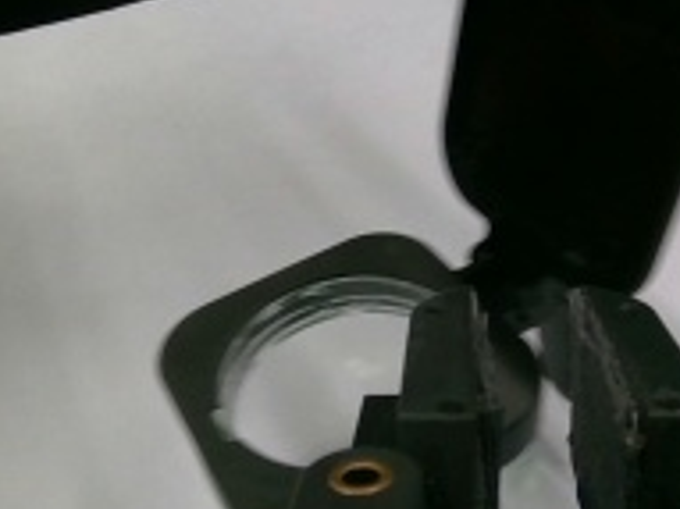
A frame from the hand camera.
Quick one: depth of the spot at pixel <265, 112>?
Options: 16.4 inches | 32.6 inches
16.4 inches
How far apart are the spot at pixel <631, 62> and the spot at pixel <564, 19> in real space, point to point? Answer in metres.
0.018 metres.
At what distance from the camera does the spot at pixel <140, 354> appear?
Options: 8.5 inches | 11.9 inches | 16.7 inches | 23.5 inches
11.9 inches
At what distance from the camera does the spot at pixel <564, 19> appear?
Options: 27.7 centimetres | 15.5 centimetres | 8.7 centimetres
15.5 centimetres
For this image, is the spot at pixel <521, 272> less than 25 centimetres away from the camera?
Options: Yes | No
Yes
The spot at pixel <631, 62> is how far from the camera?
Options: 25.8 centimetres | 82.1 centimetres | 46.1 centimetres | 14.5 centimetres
14.5 centimetres
